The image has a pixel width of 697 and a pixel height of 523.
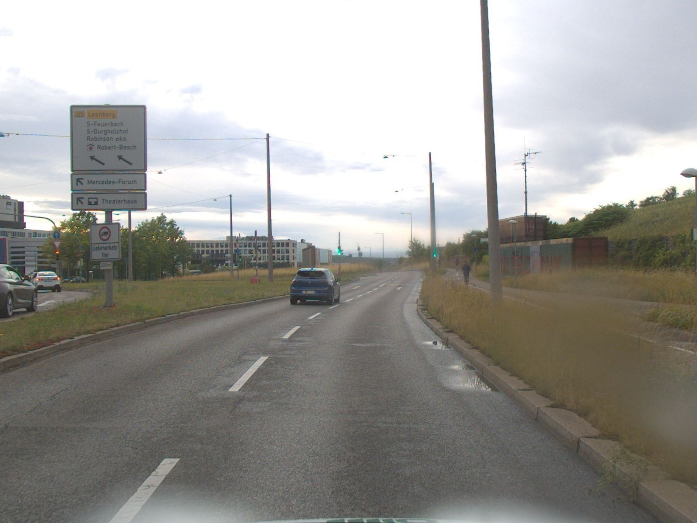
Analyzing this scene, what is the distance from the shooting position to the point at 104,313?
56.0ft

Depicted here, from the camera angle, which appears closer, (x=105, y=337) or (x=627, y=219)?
(x=105, y=337)

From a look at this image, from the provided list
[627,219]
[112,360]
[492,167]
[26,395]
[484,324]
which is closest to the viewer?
[26,395]

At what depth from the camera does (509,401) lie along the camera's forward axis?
770cm

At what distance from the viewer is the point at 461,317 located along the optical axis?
1389cm

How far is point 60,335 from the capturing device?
12.4 m

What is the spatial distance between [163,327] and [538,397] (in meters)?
10.3

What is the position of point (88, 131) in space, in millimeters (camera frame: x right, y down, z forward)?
(-7311, -3480, 19751)

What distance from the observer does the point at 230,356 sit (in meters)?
10.9

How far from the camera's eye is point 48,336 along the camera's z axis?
12070 millimetres

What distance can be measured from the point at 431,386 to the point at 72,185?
560 inches

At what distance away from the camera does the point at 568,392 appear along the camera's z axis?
23.0 ft

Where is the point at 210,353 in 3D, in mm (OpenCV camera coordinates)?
(-2229, 1412, 11327)

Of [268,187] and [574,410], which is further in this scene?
[268,187]

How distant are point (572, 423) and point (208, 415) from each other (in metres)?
3.36

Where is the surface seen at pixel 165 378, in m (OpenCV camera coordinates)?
(-2.30, 1.40, 8.82)

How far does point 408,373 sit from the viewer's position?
966 cm

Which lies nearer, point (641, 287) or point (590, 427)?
point (590, 427)

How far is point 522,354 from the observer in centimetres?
907

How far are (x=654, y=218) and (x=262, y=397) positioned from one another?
53.2 metres

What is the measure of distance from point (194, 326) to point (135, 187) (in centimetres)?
566

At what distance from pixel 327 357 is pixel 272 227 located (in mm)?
48053

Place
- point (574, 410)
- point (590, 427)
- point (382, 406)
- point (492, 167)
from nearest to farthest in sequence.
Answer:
point (590, 427) → point (574, 410) → point (382, 406) → point (492, 167)
